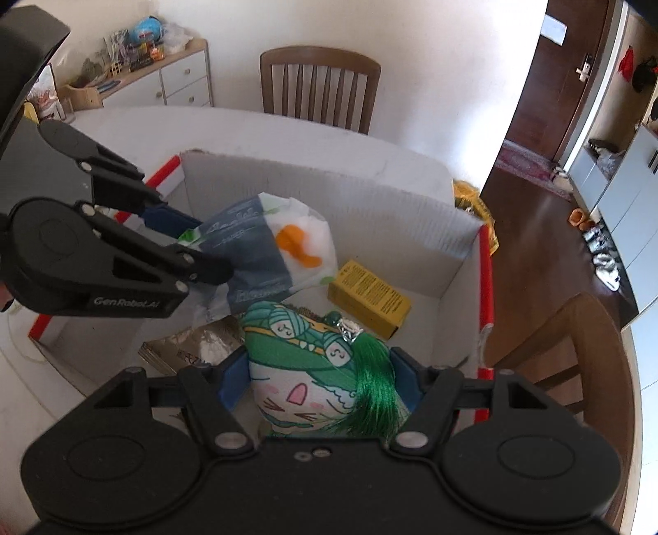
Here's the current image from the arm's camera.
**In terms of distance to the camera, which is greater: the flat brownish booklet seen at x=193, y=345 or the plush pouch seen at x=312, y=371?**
It's the flat brownish booklet.

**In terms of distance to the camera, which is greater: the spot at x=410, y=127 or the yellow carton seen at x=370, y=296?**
It's the spot at x=410, y=127.

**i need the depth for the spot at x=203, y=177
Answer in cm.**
26.3 cm, roughly.

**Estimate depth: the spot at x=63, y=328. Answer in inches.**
It's roughly 6.4 in from the lens.

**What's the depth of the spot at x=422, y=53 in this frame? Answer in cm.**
83.4 cm.

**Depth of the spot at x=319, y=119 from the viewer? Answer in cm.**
That's 112.2 cm.

